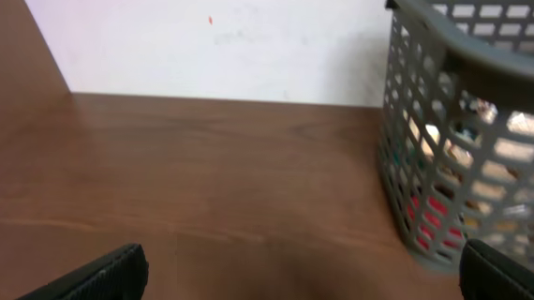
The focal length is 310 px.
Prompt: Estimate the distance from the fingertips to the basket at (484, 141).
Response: 193 mm

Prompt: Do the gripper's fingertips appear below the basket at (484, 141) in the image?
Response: yes

